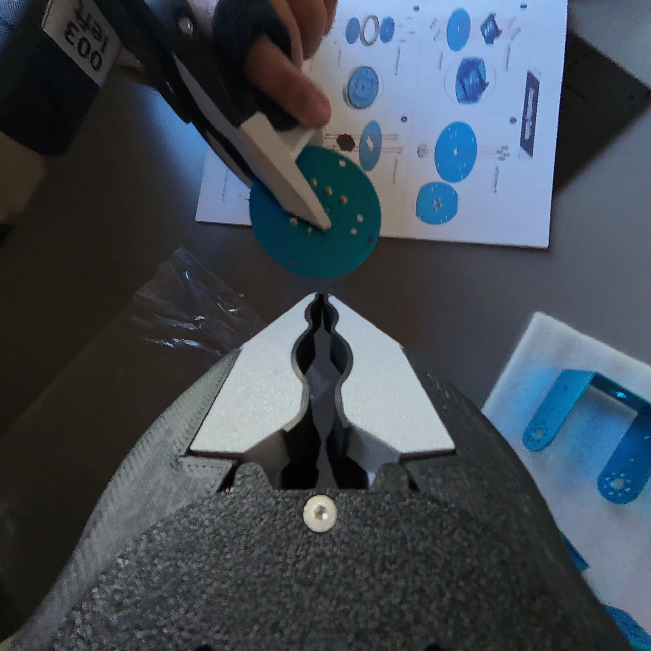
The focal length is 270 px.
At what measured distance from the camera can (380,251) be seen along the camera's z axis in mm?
222

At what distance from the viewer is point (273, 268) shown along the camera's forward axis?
22.9 cm

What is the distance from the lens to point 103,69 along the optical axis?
15.9cm

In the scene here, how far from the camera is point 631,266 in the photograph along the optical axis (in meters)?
0.20

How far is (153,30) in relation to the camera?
12.2 centimetres

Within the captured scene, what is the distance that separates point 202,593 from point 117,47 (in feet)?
0.85

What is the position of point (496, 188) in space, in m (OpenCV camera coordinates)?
(0.135, -0.108, 0.216)

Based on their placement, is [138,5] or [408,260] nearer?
[138,5]

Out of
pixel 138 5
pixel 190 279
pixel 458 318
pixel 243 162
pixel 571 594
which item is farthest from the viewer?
pixel 190 279

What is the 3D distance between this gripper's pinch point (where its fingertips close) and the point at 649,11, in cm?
35.2

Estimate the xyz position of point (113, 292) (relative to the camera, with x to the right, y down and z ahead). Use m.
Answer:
(-0.186, -0.029, 0.241)

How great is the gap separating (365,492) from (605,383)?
0.22 m

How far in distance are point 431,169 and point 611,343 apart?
0.616 ft

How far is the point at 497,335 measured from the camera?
208mm

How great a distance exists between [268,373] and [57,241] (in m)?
0.30

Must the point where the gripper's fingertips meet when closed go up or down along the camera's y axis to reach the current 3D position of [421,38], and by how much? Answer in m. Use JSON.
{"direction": "up", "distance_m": 0.226}

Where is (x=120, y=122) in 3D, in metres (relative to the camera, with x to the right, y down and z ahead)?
(-0.191, -0.189, 0.254)

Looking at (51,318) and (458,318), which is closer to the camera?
(458,318)

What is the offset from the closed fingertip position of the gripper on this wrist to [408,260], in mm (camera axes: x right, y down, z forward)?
(68, -37, 67)

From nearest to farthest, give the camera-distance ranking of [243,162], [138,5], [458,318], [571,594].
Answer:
[571,594], [138,5], [243,162], [458,318]

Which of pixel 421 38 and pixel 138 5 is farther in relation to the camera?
pixel 421 38

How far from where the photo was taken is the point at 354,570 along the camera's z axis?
0.141ft

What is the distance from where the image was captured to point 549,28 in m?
0.22

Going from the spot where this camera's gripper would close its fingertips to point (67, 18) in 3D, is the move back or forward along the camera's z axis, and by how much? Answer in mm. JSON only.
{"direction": "back", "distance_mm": 19}

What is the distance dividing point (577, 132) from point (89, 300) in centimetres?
42.8

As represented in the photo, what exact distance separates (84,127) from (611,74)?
0.45 meters

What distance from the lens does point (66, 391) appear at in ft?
0.78
